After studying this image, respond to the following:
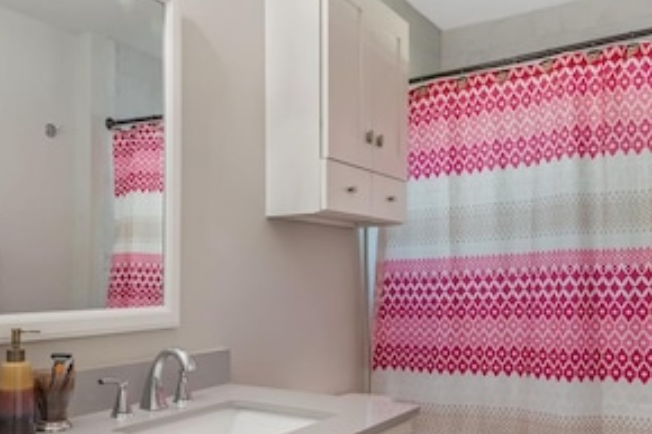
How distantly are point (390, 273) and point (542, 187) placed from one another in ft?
2.02

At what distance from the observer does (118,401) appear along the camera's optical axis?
1.37 meters

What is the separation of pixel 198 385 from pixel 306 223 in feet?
2.45

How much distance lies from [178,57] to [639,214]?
60.8 inches

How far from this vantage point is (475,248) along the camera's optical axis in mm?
2533

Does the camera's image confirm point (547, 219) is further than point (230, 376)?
Yes

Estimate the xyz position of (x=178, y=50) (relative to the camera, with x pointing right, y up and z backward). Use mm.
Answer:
(-379, 416, -1685)

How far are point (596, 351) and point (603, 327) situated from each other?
0.28ft

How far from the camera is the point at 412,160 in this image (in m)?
2.71

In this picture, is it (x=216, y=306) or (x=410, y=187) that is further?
(x=410, y=187)

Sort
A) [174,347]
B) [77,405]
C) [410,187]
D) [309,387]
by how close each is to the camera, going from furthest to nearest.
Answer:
[410,187] → [309,387] → [174,347] → [77,405]

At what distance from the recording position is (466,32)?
3.37 metres

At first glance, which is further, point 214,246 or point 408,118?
point 408,118

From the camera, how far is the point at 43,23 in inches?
53.7

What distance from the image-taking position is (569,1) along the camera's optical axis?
10.2 ft

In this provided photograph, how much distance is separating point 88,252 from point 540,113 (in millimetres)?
1700

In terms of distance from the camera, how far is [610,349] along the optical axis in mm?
2304

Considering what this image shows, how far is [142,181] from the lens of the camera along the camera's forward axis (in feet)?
5.14

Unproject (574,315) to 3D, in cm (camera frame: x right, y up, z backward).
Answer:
(80, -34, -236)

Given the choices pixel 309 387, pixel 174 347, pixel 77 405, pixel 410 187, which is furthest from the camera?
pixel 410 187

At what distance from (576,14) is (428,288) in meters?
1.41

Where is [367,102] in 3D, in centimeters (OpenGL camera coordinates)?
(11, 35, -214)

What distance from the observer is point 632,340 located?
2.27m
